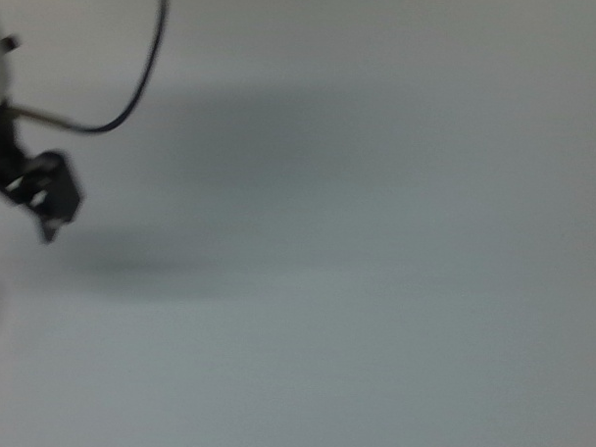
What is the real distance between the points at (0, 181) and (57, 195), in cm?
4.4
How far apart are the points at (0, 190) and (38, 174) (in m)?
0.04
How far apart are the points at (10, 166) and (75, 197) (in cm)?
6.4
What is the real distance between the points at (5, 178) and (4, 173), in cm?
0.8
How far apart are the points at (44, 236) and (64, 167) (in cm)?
8.3
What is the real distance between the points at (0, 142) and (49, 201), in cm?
6.4
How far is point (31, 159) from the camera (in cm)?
64.4
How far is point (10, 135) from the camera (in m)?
0.62
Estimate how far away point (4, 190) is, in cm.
65.9
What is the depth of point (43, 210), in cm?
68.4
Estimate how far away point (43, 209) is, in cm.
68.4
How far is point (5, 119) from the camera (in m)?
0.61
